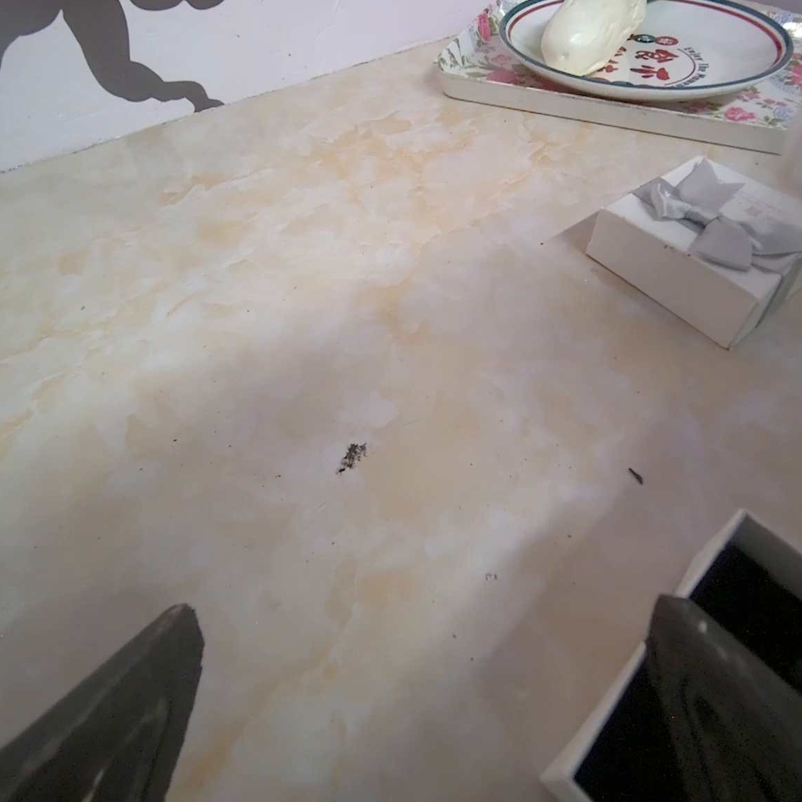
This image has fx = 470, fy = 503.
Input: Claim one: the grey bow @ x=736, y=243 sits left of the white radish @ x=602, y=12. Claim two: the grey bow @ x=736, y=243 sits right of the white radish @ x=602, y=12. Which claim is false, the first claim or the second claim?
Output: The first claim
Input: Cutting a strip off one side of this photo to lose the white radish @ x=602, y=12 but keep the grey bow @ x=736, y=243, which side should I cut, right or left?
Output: Left
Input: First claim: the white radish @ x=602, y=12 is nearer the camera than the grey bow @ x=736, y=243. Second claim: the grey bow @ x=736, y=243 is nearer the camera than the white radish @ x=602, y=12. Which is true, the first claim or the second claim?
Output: The second claim
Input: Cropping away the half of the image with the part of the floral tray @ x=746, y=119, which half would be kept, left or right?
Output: Left
